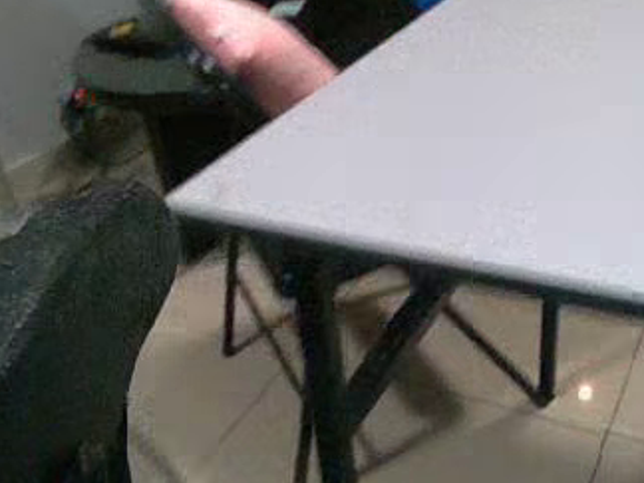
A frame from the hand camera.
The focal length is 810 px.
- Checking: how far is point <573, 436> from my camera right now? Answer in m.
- 1.112 m
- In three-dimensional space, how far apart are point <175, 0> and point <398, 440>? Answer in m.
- 0.674 m
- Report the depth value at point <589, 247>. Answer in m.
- 0.422 m
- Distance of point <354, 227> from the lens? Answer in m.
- 0.482 m
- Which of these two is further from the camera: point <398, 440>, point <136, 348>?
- point <398, 440>
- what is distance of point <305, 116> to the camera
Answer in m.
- 0.640 m
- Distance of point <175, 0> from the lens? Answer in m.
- 1.007 m
